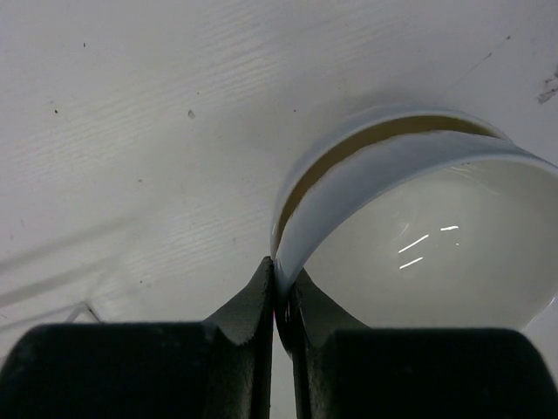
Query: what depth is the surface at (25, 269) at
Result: 24.4 centimetres
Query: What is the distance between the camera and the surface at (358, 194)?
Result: 10.8 centimetres
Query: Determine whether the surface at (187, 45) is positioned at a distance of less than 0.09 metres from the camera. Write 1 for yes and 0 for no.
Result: 0
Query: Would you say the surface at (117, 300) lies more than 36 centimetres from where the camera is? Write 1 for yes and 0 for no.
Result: 0
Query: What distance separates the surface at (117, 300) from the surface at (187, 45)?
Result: 18.7 centimetres
